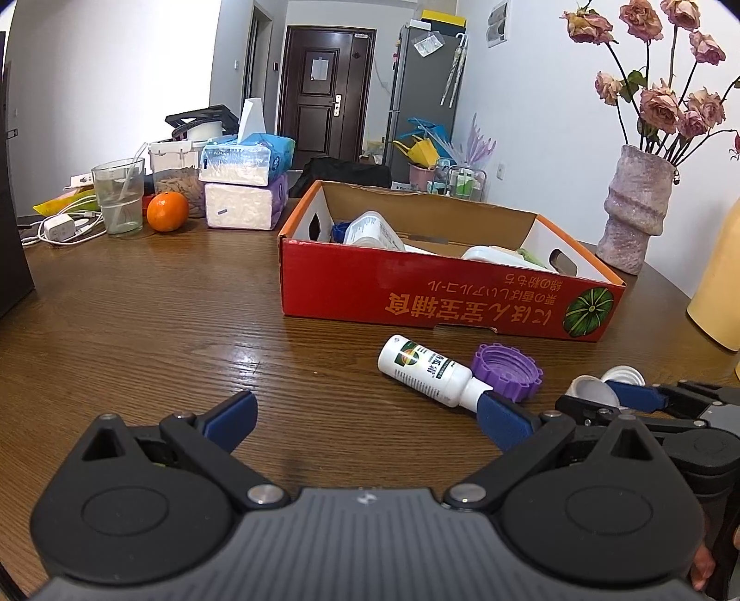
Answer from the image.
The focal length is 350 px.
how far apart the point at (323, 82) and the point at (272, 548)
[cm] Number only.
488.2

Measure how far the point at (345, 448) and the point at (406, 479) are from each other. [cm] Number only.
4.0

What is the true 3D distance from the point at (559, 358) to the point at (410, 90) in cm? Number only.
296.0

Between the point at (410, 90) and the point at (272, 548), what's closest to the camera?
point at (272, 548)

What's the depth to the point at (323, 82) in cm? Number only.
383.5

Give me the depth of the point at (406, 479). [cm] Number only.
17.4

Given the point at (345, 448) and the point at (523, 167), return the one farther from the camera.
point at (523, 167)

